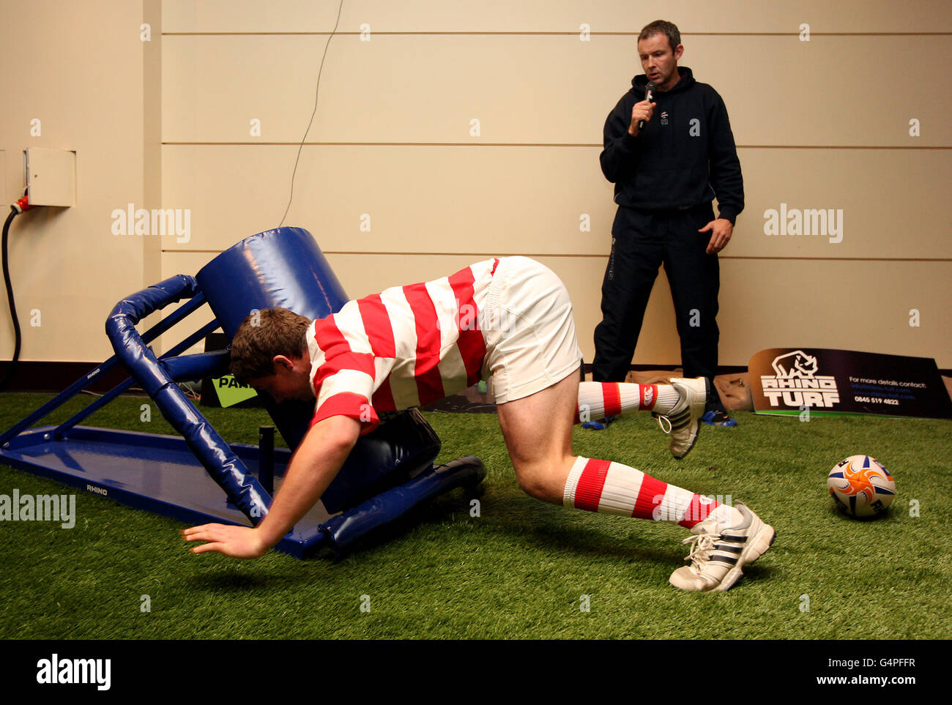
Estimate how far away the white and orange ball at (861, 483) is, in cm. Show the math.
Edges: (827, 486), (895, 486)
True size ≈ 18.2 cm
Size in pixels = 895 - 827 = 68 px
Focal length ≈ 700 px
Distance = focal length * true size / size in pixels = 700 * 18.2 / 68 = 187.4 cm
